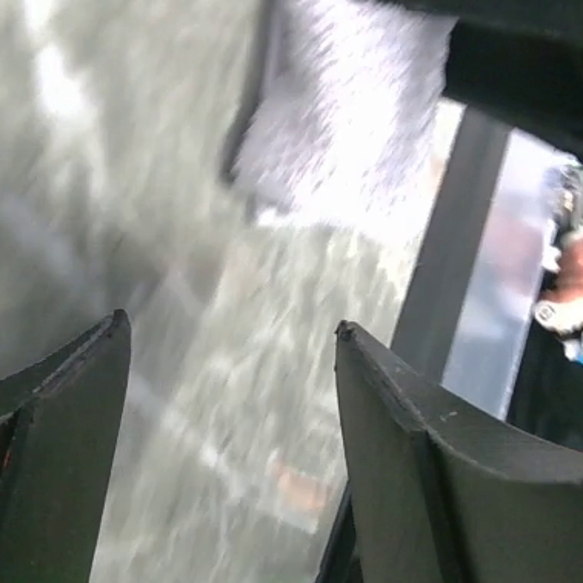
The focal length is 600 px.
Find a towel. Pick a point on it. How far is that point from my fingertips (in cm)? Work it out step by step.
Where the fingertips would meet: at (232, 332), depth ≈ 14.9 cm
Towel: at (345, 145), depth ≈ 17.0 cm
Ahead = object depth − fingertip depth = 17.0 − 14.9 = 2.1 cm
Right of the fingertips ≈ 3.1 cm
Down from the fingertips ≈ -5.0 cm
Distance = √(ahead² + right² + down²) = √(2.1² + 3.1² + (-5.0)²) = 6.2 cm
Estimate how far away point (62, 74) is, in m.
0.13
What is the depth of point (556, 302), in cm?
95.2
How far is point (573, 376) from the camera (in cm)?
97.2
